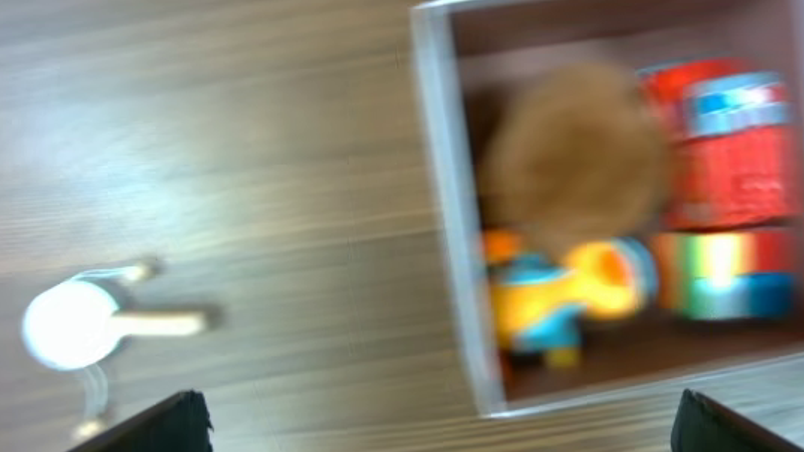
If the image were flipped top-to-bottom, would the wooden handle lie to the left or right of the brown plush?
left
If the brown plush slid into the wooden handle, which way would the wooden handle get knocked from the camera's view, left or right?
left
